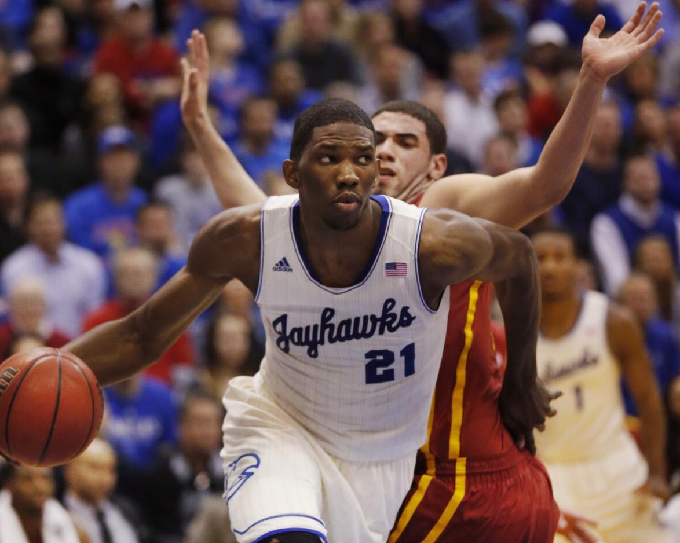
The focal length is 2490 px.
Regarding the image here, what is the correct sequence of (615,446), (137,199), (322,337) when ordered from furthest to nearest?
(137,199), (615,446), (322,337)

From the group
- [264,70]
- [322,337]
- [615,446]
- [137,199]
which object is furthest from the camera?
[264,70]

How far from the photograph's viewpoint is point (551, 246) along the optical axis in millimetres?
13710

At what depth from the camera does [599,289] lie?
755 inches

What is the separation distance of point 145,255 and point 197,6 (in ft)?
20.4

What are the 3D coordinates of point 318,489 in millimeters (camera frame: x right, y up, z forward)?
(-70, -724, 8274)

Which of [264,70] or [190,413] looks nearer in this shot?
[190,413]

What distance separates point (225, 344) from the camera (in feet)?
53.0

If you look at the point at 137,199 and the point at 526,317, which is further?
the point at 137,199

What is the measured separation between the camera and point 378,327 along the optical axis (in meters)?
8.30

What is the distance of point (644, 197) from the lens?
65.7 ft

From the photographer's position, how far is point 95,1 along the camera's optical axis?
2174 cm

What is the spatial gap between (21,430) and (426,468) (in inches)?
63.7

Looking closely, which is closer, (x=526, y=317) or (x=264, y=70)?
(x=526, y=317)

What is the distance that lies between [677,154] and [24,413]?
14.5m

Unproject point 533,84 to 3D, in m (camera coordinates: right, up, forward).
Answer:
(1.80, 1.74, 23.28)

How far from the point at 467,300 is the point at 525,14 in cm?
1765

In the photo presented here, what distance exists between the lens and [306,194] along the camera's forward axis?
8125 millimetres

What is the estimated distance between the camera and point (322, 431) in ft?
28.1

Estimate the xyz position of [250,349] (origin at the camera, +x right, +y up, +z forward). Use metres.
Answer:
(-0.59, -0.51, 16.41)

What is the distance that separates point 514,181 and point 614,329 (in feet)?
16.7

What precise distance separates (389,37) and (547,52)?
6.57 feet

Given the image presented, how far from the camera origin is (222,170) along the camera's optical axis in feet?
34.7
